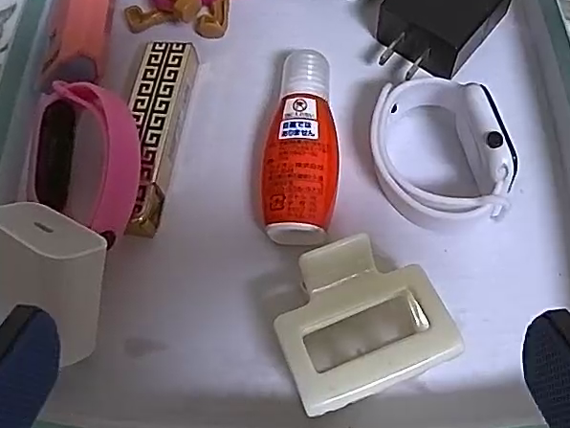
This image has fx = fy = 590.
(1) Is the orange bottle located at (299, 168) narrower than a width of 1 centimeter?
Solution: no
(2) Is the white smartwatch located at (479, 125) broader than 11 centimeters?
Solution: no
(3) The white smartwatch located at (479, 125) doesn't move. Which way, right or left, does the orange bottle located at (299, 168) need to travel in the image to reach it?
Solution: right
